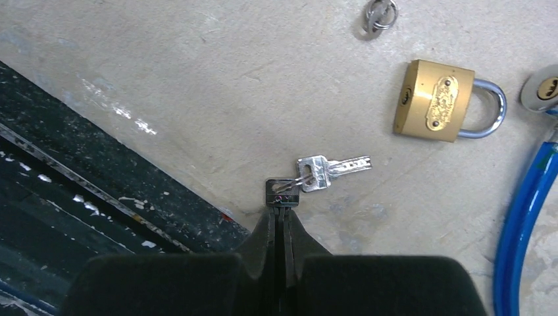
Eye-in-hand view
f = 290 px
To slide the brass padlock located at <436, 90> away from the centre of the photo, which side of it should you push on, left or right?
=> left
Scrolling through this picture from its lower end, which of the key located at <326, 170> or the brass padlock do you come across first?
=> the key
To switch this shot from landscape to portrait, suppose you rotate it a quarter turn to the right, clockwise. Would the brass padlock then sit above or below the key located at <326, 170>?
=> below
